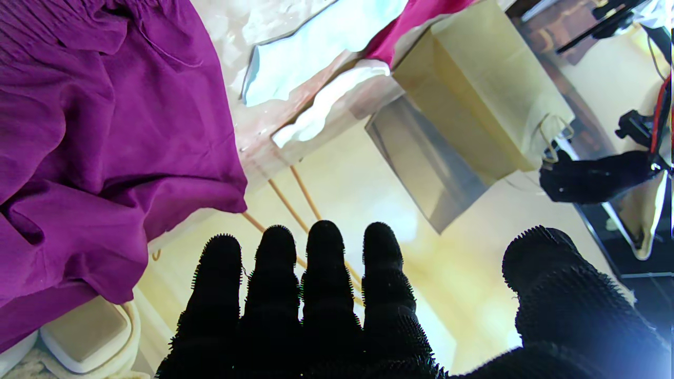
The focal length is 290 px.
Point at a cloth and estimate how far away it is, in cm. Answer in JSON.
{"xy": [120, 159], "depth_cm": 20.2}
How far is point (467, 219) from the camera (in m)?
0.87
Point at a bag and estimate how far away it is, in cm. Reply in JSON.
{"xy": [474, 79], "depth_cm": 44.0}
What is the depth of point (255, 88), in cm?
24.0
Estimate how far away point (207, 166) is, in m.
0.32
